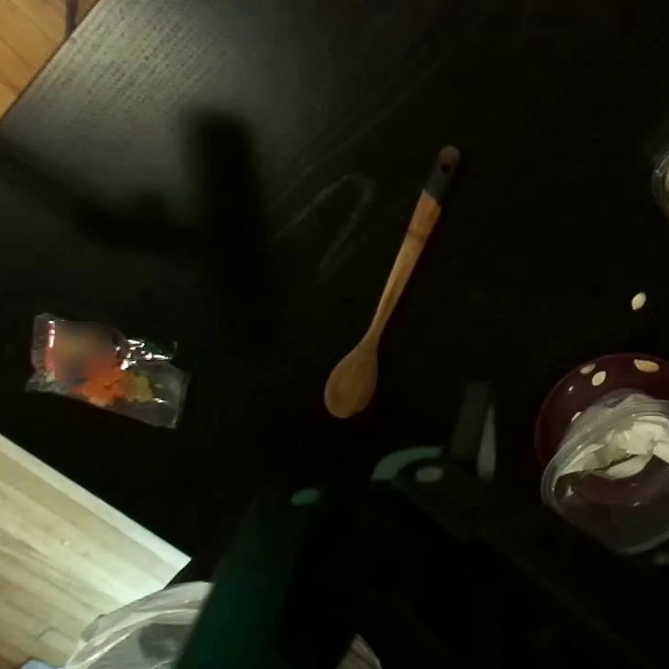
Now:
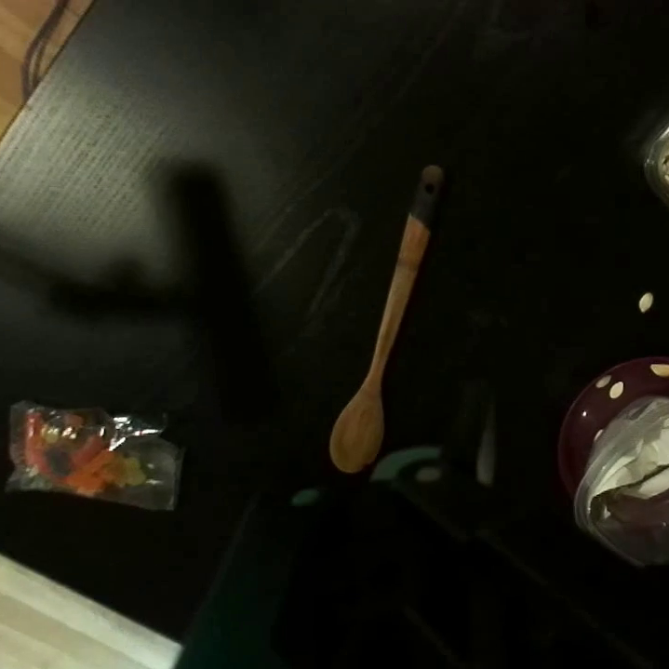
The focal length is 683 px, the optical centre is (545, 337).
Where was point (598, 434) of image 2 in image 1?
[575, 416]
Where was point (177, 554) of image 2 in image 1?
[174, 467]
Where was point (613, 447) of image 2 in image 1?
[586, 432]
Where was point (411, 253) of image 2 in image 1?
[421, 226]
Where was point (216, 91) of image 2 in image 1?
[252, 47]
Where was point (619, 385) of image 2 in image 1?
[601, 374]
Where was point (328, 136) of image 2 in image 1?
[355, 104]
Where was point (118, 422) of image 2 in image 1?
[132, 344]
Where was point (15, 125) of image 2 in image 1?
[59, 54]
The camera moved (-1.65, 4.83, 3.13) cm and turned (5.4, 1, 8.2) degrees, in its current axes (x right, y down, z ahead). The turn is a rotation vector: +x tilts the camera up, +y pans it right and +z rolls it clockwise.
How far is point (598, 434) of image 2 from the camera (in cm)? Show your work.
In image 1: (575, 416)
Lens distortion: small
With the camera's turn undone = (575, 416) rotated by (-5.4, -1, -8.2) degrees = (579, 477)
Shift in y = 477 - 434 = 43 px
Pixels from centre = 477 - 337 = 140 px
Depth = (focal length * move down - pixels from centre * move ahead) / shift = (683 * 4.83 - 140 * 3.13) / 43 = (3298.89 - 438.2) / 43 = 2860.69 / 43 = 66.5 cm
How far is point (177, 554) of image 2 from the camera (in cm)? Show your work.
In image 1: (174, 467)
Lens distortion: small
With the camera's turn undone = (174, 467) rotated by (-5.4, -1, -8.2) degrees = (176, 592)
Shift in y = 592 - 554 = 38 px
Pixels from centre = 592 - 337 = 255 px
Depth = (focal length * move down - pixels from centre * move ahead) / shift = (683 * 4.83 - 255 * 3.13) / 38 = (3298.89 - 798.15) / 38 = 2500.74 / 38 = 65.8 cm
